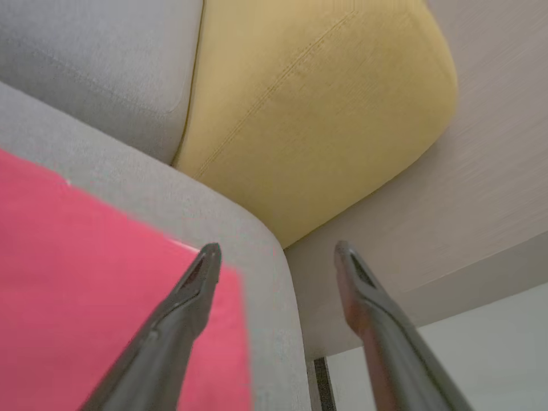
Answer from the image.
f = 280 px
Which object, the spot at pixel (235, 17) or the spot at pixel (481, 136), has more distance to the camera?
The spot at pixel (235, 17)
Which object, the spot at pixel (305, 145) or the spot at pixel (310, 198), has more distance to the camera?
The spot at pixel (310, 198)
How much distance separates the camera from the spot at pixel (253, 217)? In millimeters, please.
437 millimetres
